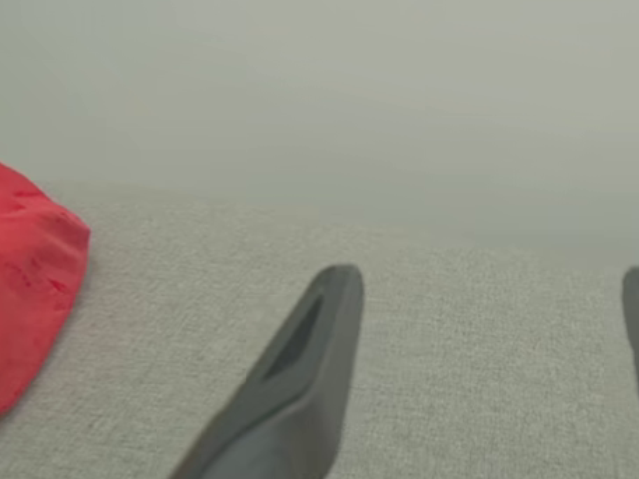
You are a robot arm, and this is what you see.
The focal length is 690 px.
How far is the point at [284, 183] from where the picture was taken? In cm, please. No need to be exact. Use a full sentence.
The point at [284, 183] lies at roughly 82 cm from the camera.
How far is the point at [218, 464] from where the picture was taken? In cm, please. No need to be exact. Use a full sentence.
The point at [218, 464] lies at roughly 7 cm from the camera.
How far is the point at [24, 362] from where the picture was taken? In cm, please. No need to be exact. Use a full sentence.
The point at [24, 362] lies at roughly 31 cm from the camera.
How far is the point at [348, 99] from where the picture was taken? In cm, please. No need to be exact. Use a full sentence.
The point at [348, 99] lies at roughly 75 cm from the camera.
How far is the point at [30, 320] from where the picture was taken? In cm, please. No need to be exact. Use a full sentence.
The point at [30, 320] lies at roughly 33 cm from the camera.
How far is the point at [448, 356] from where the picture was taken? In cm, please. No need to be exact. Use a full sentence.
The point at [448, 356] lies at roughly 33 cm from the camera.
